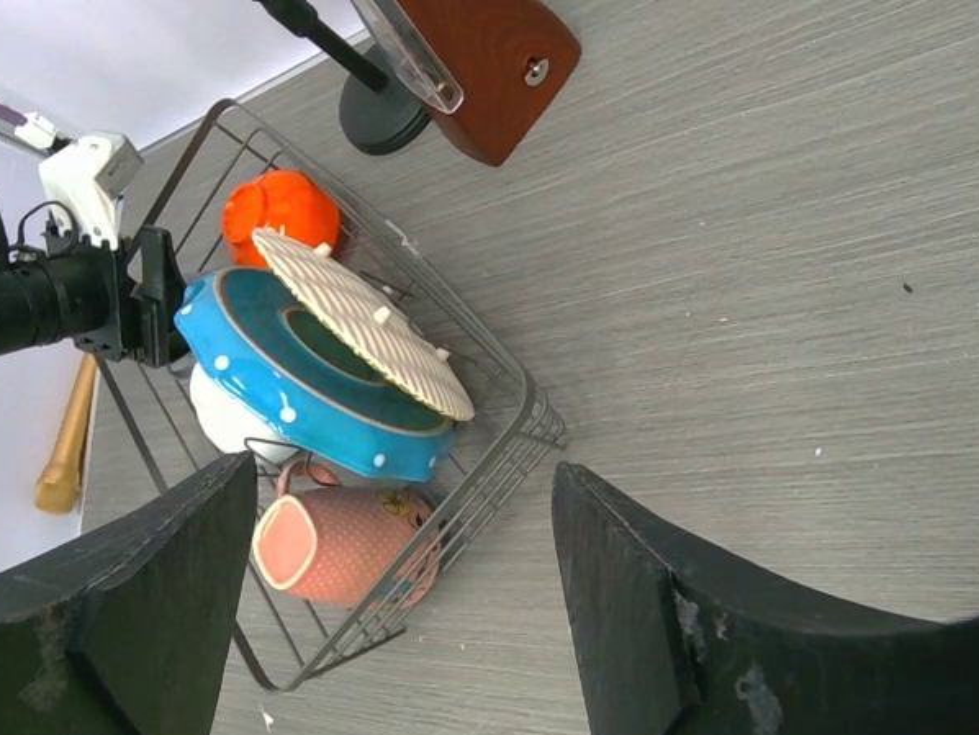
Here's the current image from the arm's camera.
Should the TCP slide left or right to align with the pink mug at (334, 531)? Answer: Confirmed: left.
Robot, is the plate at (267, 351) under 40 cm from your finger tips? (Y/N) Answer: Y
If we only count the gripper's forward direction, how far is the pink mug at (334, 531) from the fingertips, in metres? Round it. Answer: Something like 0.12 m.
